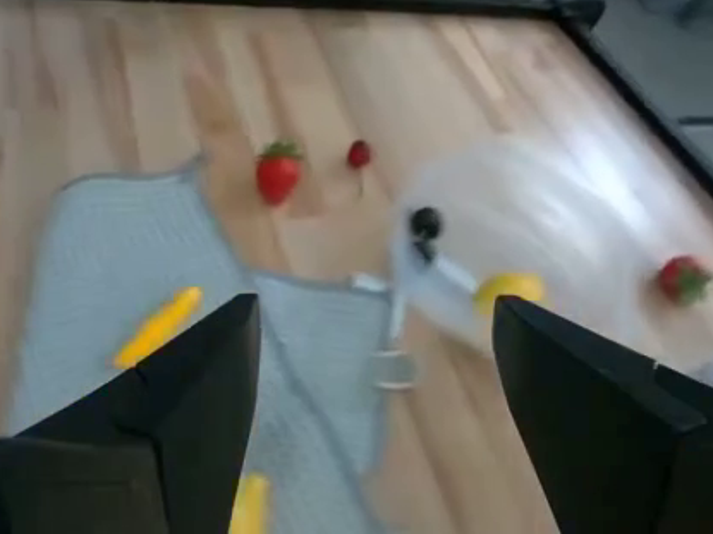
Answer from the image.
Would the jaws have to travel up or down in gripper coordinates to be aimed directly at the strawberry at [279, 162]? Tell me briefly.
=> It's down in the gripper's frame.
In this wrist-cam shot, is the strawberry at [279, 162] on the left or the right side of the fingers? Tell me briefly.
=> Left, judging by the image.
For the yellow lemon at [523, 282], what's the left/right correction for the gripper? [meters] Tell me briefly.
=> Roughly 0.110 metres right for the yellow lemon at [523, 282].
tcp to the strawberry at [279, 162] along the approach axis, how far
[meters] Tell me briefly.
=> Looks like 0.300 metres.
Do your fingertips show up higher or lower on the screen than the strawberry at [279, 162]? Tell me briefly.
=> The fingertips are lower in the frame.
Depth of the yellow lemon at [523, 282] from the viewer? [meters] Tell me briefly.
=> It's 0.369 metres away.
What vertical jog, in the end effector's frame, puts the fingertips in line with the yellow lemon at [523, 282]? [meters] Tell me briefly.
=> Shift 0.110 metres down.
